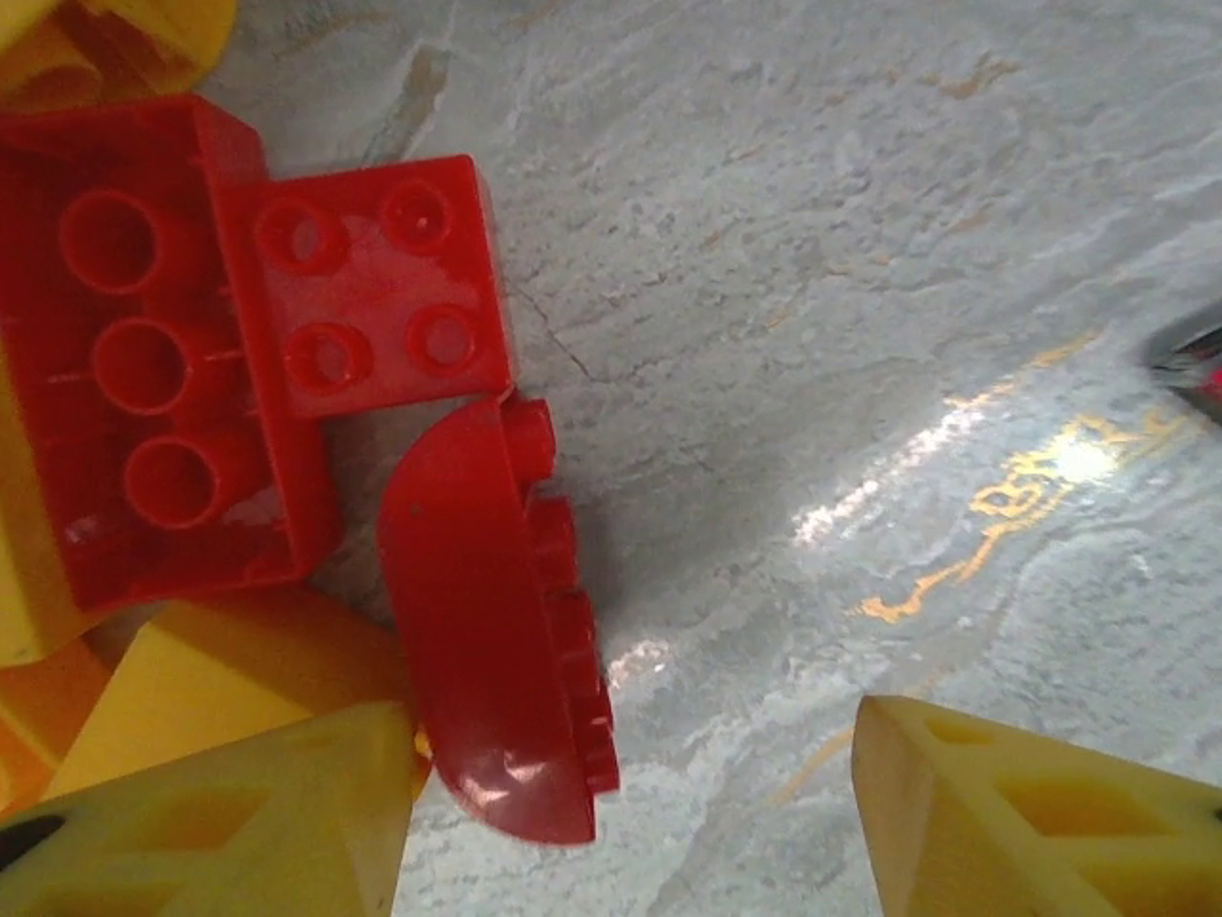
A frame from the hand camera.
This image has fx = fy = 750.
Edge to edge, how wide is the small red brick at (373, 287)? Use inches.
About 1.2 in.
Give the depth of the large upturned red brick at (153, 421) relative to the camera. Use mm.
Estimated at 106 mm.
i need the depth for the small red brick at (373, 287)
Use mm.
Depth: 100 mm.
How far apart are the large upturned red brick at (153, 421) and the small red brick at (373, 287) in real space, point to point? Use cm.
My estimate is 3.8 cm.
